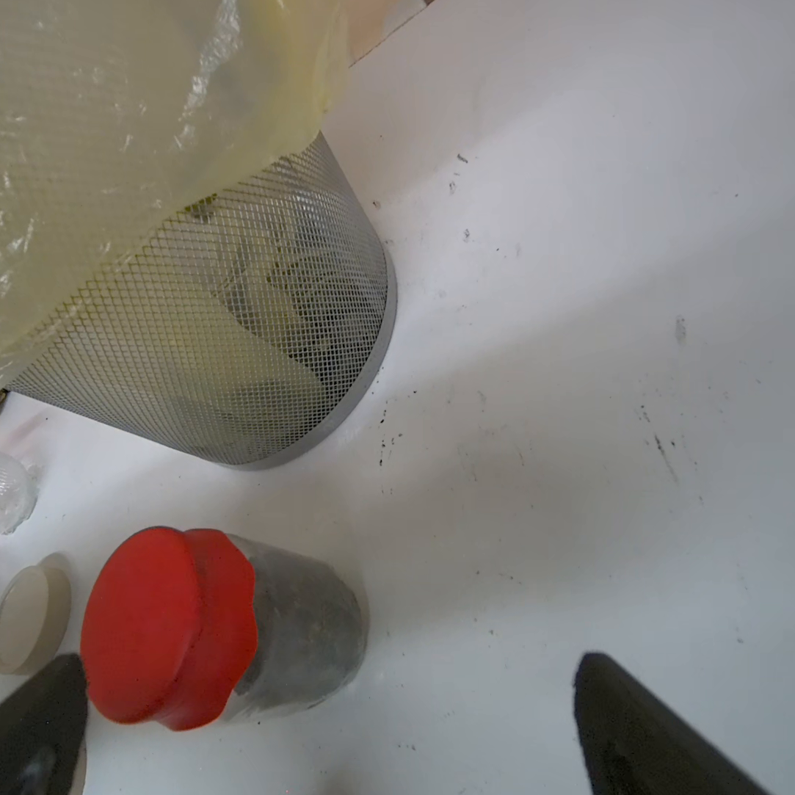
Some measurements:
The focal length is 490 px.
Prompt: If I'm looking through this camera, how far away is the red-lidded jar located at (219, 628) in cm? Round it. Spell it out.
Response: Eighteen centimetres

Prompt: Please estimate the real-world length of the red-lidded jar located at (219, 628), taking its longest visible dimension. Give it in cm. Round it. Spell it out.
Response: Thirteen centimetres

